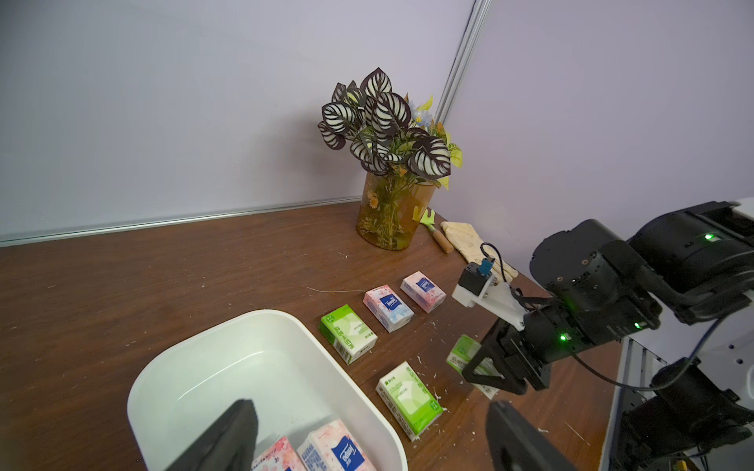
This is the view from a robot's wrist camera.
How far is the green packet seen at [414, 408] laterally from where the fingertips are (inches)? 1.8 inches to the right to line up with the green packet seen at [414, 408].
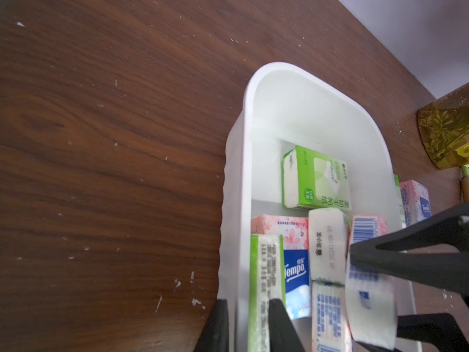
How far is the green packet seen at [314, 174] laterally from where the fingertips are (inches)? 2.2 inches to the right to line up with the green packet seen at [314, 174].
